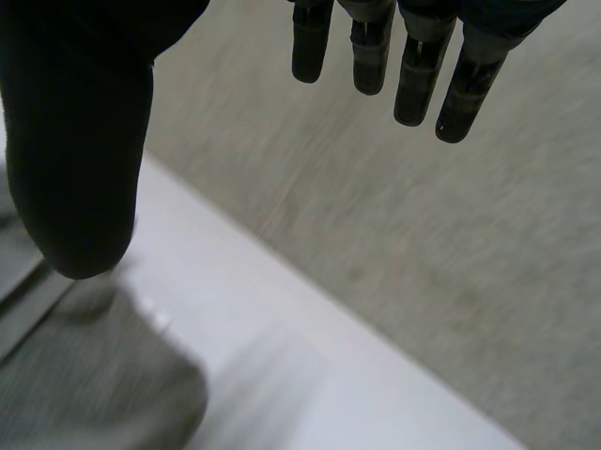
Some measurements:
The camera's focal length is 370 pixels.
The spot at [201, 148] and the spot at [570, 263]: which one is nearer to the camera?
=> spot at [570, 263]
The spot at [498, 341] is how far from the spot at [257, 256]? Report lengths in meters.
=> 0.455
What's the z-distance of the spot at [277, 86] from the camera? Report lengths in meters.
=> 0.723
